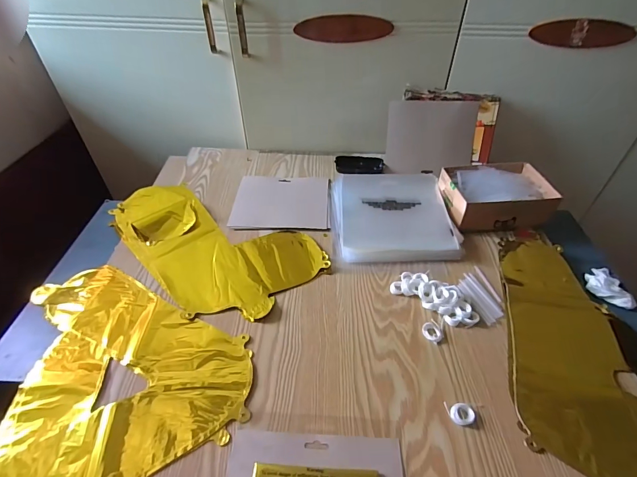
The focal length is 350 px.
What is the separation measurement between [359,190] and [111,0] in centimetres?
64.9

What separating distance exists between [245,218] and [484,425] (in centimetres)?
52.8

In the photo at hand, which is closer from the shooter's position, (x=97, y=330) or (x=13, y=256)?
(x=97, y=330)

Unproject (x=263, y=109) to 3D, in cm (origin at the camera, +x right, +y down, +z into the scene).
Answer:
(-13.0, -30.5, 83.8)

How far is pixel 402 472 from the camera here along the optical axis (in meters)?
0.397

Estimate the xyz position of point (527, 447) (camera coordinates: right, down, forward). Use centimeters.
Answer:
(24.6, 24.6, 41.6)

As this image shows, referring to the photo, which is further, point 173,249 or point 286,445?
point 173,249

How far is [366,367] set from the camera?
0.489 metres

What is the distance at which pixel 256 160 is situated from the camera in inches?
34.34

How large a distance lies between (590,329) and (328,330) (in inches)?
15.49

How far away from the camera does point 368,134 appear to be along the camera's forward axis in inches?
33.87

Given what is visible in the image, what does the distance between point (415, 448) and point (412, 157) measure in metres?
0.602

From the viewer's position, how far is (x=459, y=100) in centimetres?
78.1

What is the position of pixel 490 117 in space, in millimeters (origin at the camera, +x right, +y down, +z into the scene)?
(381, -269, 784)

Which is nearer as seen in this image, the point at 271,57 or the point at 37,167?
the point at 271,57

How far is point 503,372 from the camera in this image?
48.3 centimetres

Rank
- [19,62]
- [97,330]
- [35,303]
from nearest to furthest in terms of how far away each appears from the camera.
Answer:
[97,330] → [35,303] → [19,62]

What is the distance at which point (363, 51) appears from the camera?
0.755 meters

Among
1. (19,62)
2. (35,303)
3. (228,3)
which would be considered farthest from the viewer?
(19,62)

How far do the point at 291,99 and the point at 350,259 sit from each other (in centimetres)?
43.1

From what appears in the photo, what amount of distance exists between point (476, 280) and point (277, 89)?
58.9 cm

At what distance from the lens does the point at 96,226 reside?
71.1cm

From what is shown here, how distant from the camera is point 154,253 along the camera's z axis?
2.115 feet
